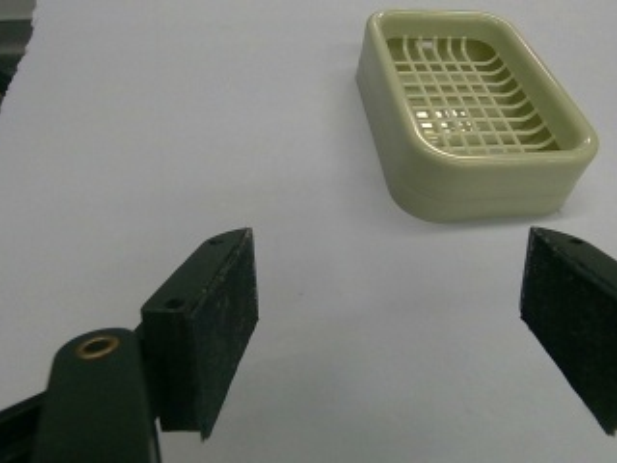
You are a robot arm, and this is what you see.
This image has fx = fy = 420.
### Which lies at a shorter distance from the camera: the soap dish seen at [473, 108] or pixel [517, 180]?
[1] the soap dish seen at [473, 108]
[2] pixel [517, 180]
2

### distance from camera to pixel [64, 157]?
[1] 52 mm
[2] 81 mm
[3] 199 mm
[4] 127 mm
3

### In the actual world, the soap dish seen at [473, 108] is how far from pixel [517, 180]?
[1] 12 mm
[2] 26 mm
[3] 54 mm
3

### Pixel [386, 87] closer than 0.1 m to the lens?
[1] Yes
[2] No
2

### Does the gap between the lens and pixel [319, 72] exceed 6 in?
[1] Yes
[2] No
1

